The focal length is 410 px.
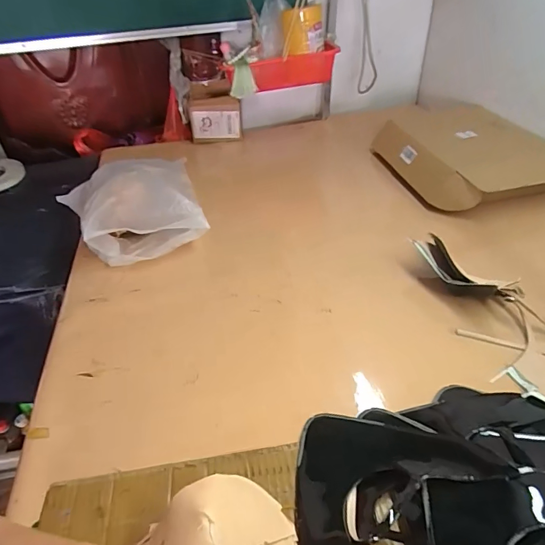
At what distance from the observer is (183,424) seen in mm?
531

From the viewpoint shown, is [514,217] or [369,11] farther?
[369,11]

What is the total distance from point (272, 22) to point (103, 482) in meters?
1.043

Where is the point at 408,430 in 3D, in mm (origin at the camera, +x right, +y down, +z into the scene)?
(153, 178, 458)

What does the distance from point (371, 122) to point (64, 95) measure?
98.6cm

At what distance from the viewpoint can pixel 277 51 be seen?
3.398 feet

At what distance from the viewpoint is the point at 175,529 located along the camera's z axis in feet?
1.094

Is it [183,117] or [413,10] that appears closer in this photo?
[183,117]

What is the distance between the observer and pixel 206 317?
2.109 feet

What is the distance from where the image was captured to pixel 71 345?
1.999 feet

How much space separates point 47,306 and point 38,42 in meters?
0.704

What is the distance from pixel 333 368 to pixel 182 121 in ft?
2.992

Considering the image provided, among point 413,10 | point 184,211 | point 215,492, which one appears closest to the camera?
point 215,492

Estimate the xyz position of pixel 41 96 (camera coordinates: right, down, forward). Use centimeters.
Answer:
(-75.3, -57.4, 132.0)

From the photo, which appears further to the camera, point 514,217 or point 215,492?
point 514,217

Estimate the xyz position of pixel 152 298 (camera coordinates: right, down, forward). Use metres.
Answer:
(-0.200, 0.044, 0.675)

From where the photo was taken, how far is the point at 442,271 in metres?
0.660

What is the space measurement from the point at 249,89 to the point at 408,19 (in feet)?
2.206

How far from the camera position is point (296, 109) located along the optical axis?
1369 millimetres

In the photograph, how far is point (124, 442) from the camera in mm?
510

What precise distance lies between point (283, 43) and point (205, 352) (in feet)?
2.689

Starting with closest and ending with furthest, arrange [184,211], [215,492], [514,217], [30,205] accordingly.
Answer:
[215,492] < [184,211] < [514,217] < [30,205]

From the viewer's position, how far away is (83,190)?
89.6 cm
